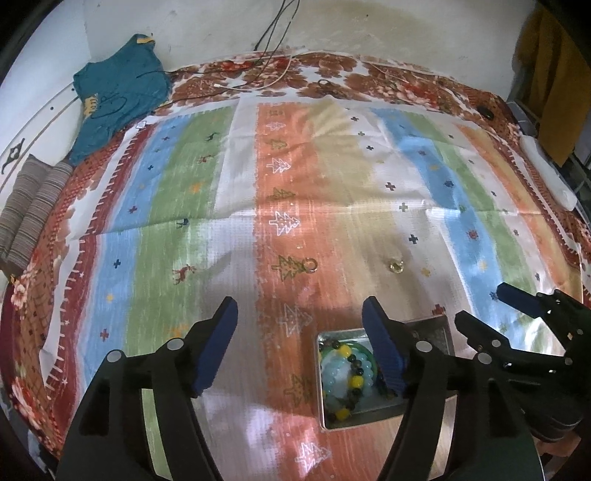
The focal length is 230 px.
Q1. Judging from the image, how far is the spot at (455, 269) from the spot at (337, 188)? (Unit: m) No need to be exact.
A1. 0.23 m

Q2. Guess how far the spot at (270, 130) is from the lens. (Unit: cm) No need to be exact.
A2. 44 cm

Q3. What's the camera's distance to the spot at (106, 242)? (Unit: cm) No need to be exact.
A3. 29 cm

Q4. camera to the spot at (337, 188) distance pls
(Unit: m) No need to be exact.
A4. 0.36 m

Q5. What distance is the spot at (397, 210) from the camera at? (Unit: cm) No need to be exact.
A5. 34 cm

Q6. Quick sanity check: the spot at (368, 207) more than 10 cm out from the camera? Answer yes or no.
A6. yes

